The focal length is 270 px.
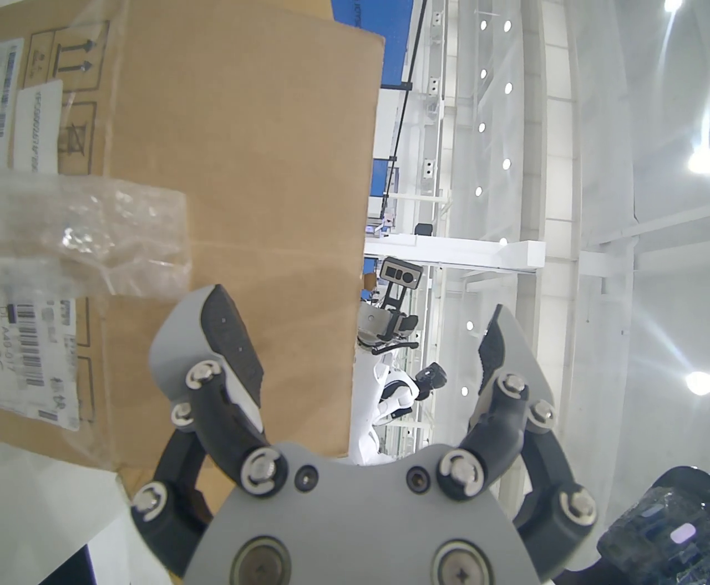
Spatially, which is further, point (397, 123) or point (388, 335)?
point (397, 123)

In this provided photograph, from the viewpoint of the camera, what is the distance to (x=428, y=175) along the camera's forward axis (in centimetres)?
615.4

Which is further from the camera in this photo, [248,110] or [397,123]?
[397,123]

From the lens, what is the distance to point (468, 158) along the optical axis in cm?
620.8

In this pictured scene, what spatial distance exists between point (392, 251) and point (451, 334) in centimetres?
252.3

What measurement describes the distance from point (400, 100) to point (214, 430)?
11.098 feet

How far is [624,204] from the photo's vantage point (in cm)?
370.7

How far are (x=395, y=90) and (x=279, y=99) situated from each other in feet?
10.266

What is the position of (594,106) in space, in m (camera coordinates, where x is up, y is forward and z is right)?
(3.102, 4.046, 3.846)

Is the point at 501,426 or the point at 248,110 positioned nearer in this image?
the point at 501,426

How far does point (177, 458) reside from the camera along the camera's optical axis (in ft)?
0.233

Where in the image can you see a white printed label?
(33, 343)

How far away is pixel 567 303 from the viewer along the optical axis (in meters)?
4.642

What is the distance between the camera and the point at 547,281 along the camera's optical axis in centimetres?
465.2

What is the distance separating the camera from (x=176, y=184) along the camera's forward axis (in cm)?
12.0

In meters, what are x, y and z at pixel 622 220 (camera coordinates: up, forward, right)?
(1.087, 3.762, 3.916)

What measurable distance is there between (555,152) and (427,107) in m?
2.972

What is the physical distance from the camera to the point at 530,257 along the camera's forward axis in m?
4.710
